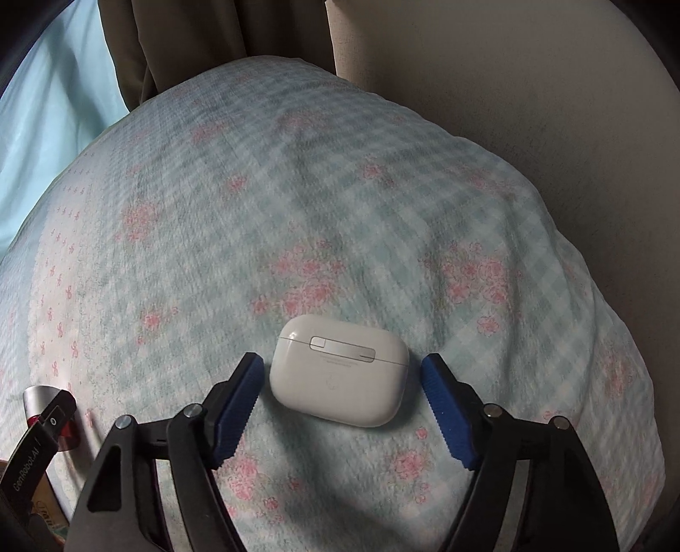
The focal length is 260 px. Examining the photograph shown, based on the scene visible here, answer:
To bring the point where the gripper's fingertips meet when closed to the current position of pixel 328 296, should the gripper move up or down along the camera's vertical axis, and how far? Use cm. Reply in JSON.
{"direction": "up", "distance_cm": 3.3}

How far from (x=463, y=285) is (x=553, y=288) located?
0.223 feet

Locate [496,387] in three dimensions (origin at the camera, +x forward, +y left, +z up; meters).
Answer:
(0.103, -0.075, -0.047)

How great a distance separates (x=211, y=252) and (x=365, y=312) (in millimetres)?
99

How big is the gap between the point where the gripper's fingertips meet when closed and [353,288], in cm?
3.8

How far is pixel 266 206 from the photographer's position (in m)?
0.15

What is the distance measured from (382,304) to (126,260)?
18.9 cm

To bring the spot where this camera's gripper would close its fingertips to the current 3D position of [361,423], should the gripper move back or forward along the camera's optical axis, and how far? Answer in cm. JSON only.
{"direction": "back", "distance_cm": 3.1}

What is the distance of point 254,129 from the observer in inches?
7.72

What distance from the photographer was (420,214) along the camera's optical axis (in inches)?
5.67

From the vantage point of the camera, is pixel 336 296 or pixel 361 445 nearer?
pixel 361 445

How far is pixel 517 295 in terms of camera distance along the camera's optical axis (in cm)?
12.0

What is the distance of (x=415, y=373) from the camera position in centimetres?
11.3

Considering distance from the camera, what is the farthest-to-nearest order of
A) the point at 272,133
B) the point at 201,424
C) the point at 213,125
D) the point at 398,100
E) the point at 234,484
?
1. the point at 398,100
2. the point at 213,125
3. the point at 272,133
4. the point at 234,484
5. the point at 201,424

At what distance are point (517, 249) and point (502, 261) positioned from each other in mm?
19

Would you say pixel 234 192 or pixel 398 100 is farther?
pixel 398 100

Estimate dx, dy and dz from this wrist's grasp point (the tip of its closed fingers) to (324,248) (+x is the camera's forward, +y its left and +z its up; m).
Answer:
(0.010, 0.010, 0.059)

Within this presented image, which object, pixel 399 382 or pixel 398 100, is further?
pixel 398 100

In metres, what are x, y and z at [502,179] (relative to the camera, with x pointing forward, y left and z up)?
(0.163, -0.128, 0.087)

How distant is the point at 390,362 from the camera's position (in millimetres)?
100

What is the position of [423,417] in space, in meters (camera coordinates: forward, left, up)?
(0.104, -0.038, -0.058)

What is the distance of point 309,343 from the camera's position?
0.342 feet

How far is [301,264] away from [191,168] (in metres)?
0.15

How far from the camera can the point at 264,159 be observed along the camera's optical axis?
173mm

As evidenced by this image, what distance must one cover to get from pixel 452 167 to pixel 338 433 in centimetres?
19.0

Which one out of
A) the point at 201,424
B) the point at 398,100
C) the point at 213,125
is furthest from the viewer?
the point at 398,100

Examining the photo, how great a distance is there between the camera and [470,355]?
0.11 metres
